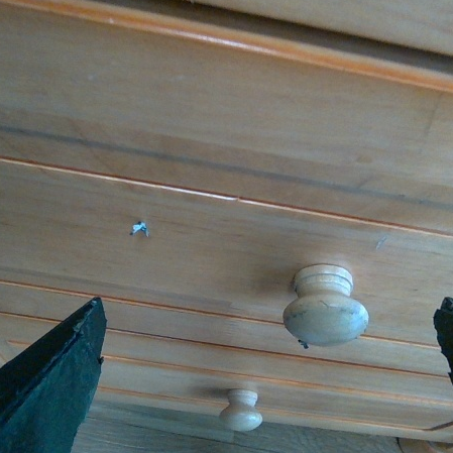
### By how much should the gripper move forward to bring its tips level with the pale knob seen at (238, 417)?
2.6 inches

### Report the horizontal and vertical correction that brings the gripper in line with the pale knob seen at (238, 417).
left by 0.2 inches, then down by 5.7 inches

